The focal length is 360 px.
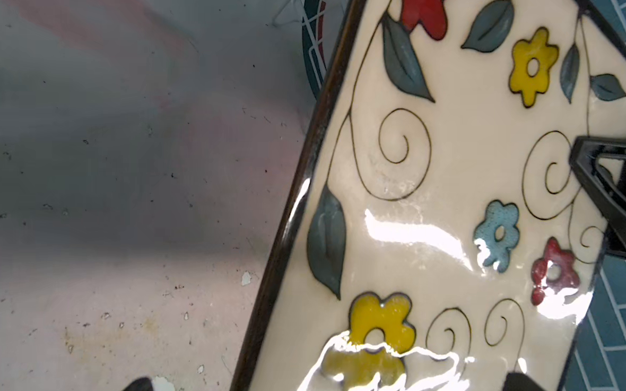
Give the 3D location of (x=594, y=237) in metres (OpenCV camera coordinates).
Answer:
(0.167, 0.023, 0.204)

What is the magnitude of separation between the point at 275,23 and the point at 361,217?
0.377 m

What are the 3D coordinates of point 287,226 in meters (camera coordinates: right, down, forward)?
(-0.008, 0.009, 0.119)

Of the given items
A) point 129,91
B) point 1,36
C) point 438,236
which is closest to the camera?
point 438,236

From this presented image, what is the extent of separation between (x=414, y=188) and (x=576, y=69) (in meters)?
0.116

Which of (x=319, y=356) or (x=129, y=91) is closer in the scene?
(x=319, y=356)

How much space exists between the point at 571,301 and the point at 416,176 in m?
0.140

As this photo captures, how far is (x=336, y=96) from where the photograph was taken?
11.8 cm

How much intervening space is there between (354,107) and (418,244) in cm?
6.2

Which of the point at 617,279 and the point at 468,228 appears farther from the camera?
the point at 617,279

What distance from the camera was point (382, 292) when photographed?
0.469 ft

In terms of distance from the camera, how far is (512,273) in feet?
0.585

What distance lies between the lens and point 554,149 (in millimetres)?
177

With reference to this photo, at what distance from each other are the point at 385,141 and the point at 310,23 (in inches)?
13.97

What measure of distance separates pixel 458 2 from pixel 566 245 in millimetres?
142

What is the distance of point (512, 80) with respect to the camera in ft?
0.512

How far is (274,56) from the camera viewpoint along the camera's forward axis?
0.422 m

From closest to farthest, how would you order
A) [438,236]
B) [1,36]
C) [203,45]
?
[438,236], [1,36], [203,45]

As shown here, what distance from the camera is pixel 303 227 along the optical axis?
121 mm

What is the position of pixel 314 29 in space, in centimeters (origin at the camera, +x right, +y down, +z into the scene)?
(0.2, -19.2, 43.5)

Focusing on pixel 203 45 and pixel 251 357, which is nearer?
pixel 251 357

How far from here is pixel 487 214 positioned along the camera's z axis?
164 millimetres

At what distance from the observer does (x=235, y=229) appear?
313mm
